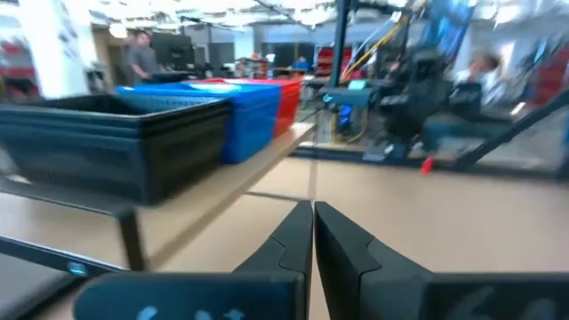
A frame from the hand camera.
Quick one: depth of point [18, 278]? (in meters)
The camera is 0.290 meters from point [18, 278].
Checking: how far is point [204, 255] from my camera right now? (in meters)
Its depth is about 0.336 meters.
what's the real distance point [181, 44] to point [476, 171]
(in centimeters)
That's roughly 372.6 centimeters.
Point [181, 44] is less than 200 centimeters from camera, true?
no
